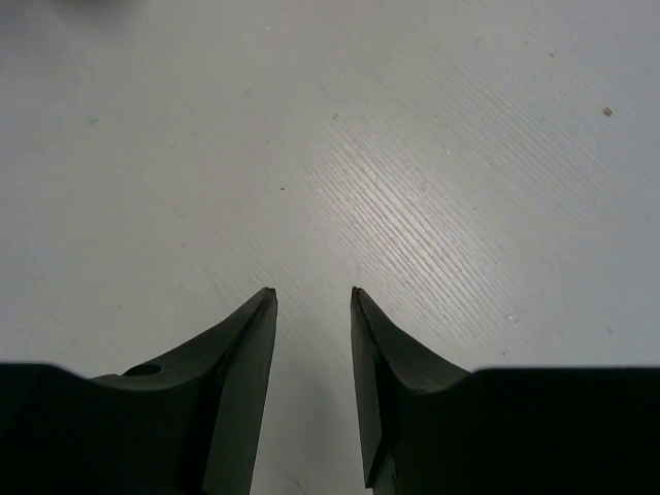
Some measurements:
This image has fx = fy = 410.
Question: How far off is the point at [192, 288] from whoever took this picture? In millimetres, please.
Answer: about 285mm

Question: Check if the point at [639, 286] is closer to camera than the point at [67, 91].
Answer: yes

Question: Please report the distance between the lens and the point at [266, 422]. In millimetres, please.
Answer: about 268mm

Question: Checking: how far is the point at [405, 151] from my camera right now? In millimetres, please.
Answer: about 284mm

